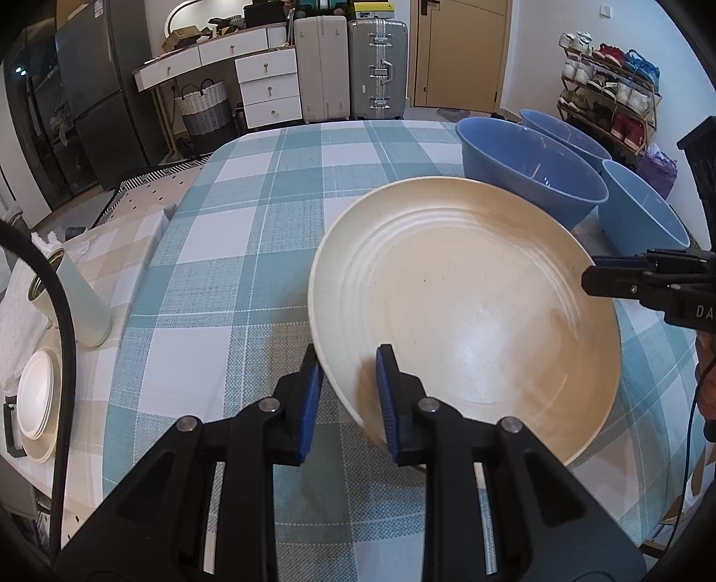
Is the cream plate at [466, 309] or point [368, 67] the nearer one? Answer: The cream plate at [466, 309]
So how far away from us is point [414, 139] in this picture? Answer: 46.9 centimeters
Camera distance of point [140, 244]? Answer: 44.6 centimeters
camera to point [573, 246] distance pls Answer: 17.6 centimeters
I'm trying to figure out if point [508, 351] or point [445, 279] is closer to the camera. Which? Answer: Point [508, 351]
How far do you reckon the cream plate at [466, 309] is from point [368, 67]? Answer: 196.3 centimeters
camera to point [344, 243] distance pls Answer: 18.2 centimeters
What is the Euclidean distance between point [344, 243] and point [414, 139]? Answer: 39.8 centimeters
